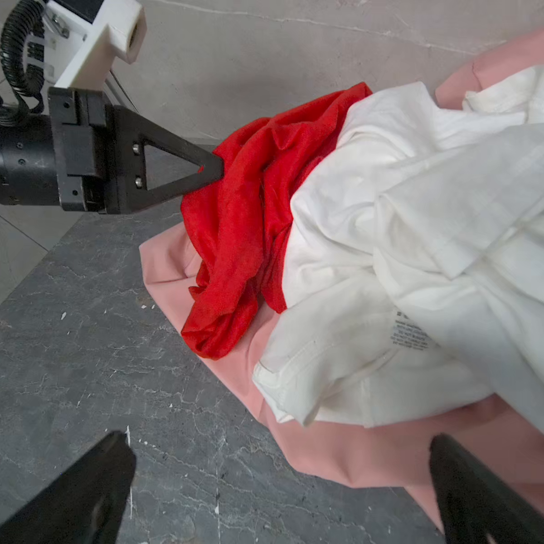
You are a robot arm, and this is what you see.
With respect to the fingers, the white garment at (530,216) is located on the right.
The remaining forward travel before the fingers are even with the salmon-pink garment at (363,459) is 0.054 metres.
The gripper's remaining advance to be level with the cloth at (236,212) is 0.156 metres.
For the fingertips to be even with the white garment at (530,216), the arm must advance 0.083 metres.
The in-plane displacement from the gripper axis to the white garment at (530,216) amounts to 0.126 metres to the right and 0.043 metres up.
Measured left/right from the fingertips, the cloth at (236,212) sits 0.029 metres to the left.
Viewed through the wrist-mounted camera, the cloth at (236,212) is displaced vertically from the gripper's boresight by 0.023 metres up.
